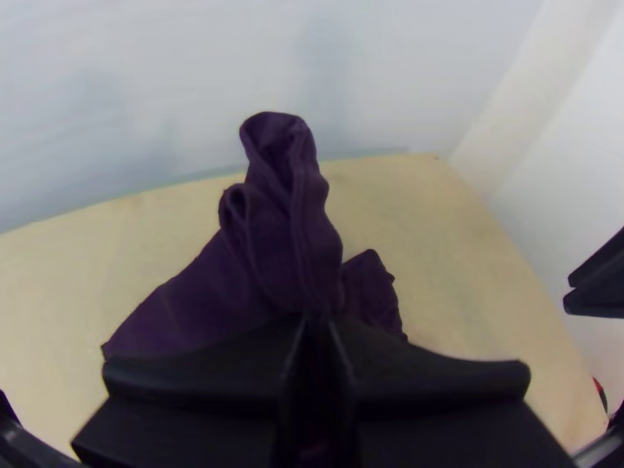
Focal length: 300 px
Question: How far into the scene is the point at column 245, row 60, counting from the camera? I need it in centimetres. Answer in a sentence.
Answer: The estimated depth of the point at column 245, row 60 from the camera is 32.5 cm.

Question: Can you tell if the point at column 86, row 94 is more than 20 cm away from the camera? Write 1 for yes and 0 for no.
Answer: 1

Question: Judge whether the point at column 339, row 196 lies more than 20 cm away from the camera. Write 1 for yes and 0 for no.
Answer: 1

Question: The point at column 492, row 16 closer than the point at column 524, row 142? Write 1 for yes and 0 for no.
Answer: 1

